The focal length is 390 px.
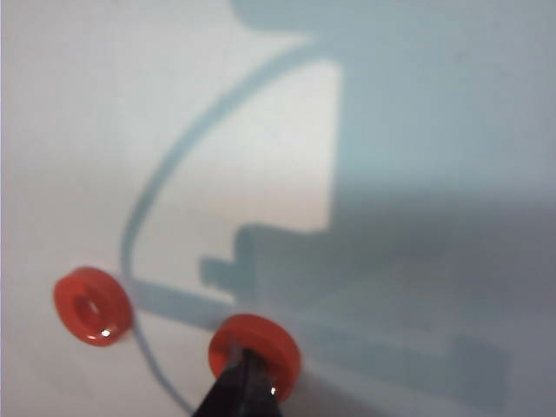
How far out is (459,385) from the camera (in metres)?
0.089

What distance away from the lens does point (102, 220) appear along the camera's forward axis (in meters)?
0.107

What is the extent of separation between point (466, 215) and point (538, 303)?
2.3 cm

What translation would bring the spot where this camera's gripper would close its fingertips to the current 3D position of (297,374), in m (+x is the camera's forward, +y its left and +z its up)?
(0.004, -0.013, -0.005)

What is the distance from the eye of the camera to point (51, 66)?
0.095 metres

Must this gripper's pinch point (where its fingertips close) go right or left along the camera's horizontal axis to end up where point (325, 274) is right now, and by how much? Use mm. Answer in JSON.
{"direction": "right", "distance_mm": 19}

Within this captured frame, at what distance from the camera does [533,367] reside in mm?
82

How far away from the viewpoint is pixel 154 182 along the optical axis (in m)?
0.097

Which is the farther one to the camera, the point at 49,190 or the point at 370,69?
the point at 49,190

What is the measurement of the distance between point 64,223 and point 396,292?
92mm

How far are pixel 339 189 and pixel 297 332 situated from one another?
39mm

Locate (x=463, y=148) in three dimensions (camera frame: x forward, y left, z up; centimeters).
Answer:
(7.1, -3.2, 1.0)

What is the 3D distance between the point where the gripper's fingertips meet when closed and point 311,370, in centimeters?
1.8

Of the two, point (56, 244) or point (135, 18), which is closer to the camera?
point (135, 18)

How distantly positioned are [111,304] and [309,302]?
0.060m

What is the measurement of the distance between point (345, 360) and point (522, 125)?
2.54 inches

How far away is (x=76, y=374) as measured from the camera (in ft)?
0.455

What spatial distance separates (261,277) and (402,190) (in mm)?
40

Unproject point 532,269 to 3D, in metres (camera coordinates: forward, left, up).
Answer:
(0.075, -0.047, -0.012)

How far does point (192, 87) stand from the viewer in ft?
0.276

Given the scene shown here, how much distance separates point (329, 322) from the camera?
9.5 cm

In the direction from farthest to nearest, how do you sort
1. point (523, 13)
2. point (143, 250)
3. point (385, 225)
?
point (143, 250) > point (385, 225) > point (523, 13)

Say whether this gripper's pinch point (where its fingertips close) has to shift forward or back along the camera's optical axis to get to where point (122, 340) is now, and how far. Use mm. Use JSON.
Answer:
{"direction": "forward", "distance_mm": 28}

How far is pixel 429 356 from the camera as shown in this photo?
8.9cm

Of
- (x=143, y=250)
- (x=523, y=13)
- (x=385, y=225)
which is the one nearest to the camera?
(x=523, y=13)

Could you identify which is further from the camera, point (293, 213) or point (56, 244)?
point (56, 244)

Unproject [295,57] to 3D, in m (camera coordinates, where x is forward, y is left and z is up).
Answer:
(0.075, -0.002, 0.028)
